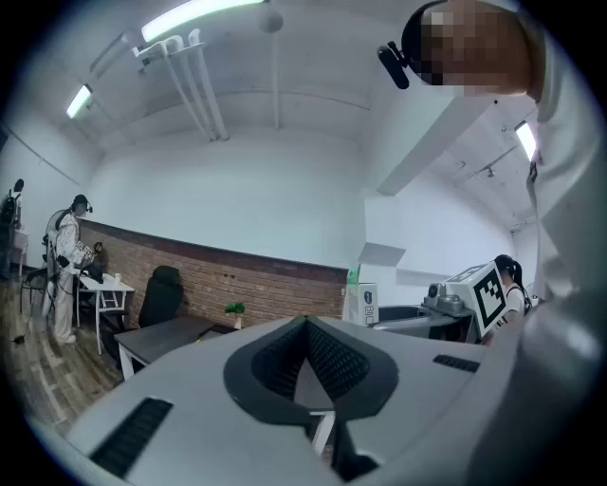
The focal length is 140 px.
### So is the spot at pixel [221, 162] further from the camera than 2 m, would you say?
no

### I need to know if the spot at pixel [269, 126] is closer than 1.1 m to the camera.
no

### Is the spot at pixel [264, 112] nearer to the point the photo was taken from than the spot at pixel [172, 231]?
no

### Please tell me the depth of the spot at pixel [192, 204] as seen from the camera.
~1.25 m

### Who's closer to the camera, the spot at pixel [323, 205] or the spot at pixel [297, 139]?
the spot at pixel [323, 205]

